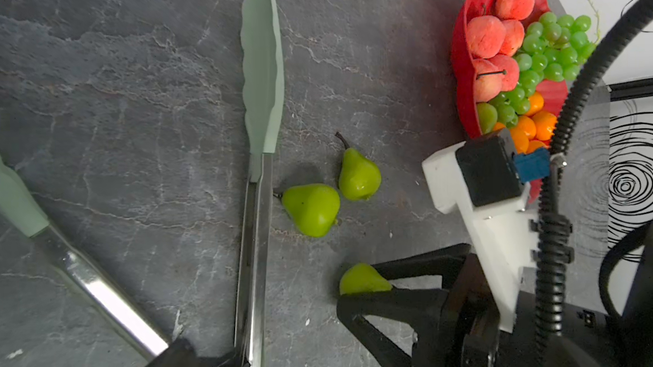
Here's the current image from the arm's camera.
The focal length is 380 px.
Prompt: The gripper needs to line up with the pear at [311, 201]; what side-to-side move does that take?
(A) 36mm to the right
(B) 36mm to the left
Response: B

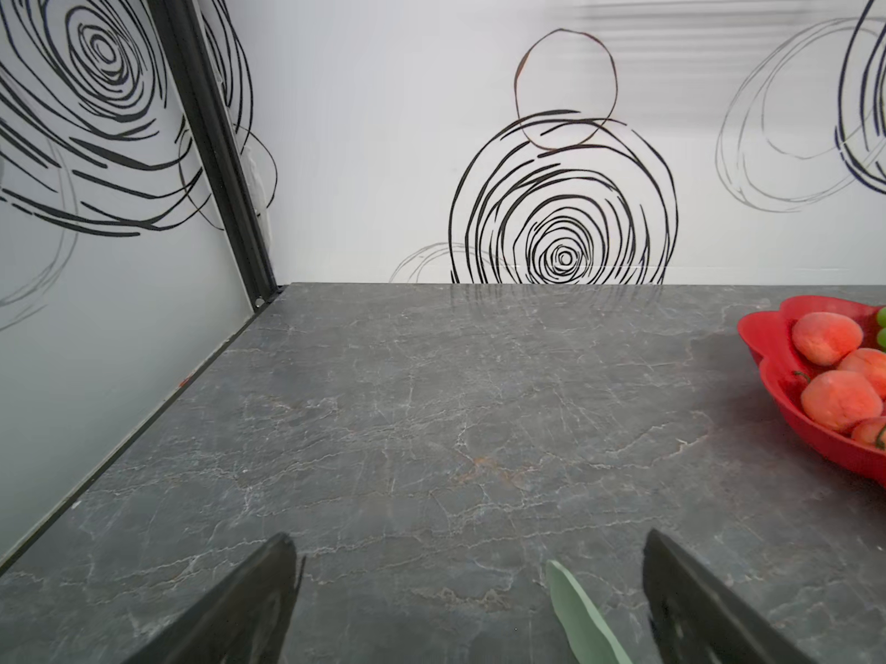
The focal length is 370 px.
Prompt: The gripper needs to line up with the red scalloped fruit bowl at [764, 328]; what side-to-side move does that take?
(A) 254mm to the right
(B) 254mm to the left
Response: A

